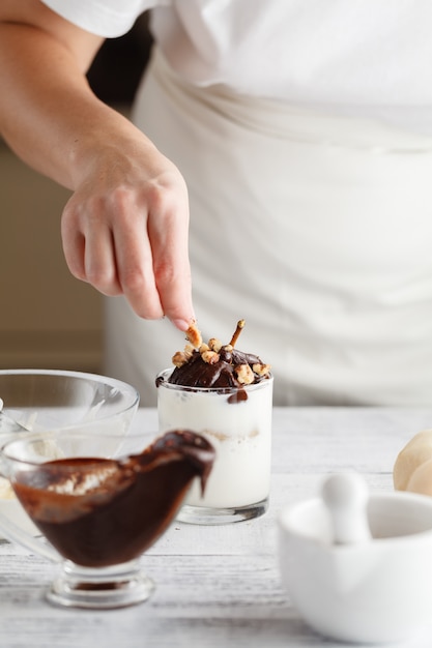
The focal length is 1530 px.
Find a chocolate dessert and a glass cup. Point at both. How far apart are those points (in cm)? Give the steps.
Chocolate dessert: pixel (217, 363), depth ≈ 99.7 cm
Glass cup: pixel (229, 443), depth ≈ 99.5 cm
Gap across the image ≈ 5.3 cm
Depth gap = 99.7 − 99.5 = 0.2 cm
Total distance = √(gap across the image² + depth gap²) = √(5.3² + 0.2²) = 5.3 cm
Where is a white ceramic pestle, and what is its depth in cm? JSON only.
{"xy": [347, 507], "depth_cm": 81.5}
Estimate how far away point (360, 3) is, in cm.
124.2
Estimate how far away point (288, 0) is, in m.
1.242
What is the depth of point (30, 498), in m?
0.862
